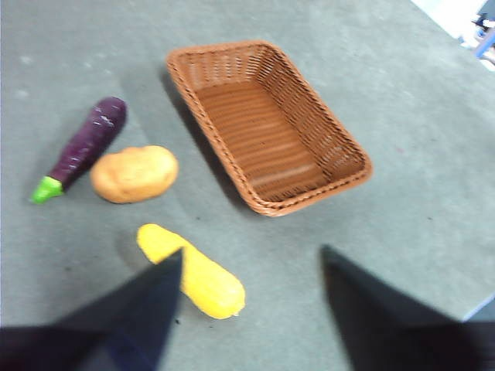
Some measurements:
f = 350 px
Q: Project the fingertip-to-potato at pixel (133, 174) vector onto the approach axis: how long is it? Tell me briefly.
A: 24.7 centimeters more.
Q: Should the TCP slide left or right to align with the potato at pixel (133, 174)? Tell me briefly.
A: I'm going with left.
